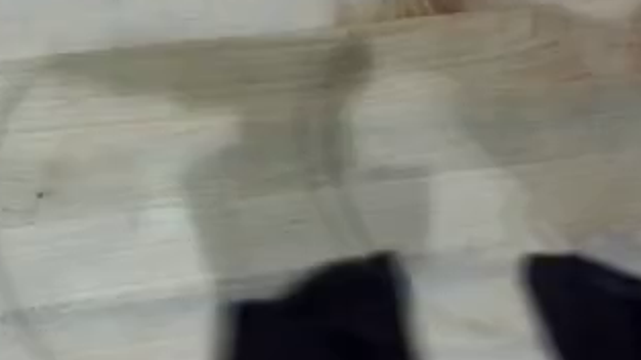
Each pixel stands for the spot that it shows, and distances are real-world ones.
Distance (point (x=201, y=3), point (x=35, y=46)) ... 94mm
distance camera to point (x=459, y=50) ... 441mm
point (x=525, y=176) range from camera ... 453mm
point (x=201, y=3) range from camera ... 417mm
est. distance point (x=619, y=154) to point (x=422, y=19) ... 146mm
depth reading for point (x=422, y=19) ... 436mm
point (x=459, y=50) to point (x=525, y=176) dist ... 86mm
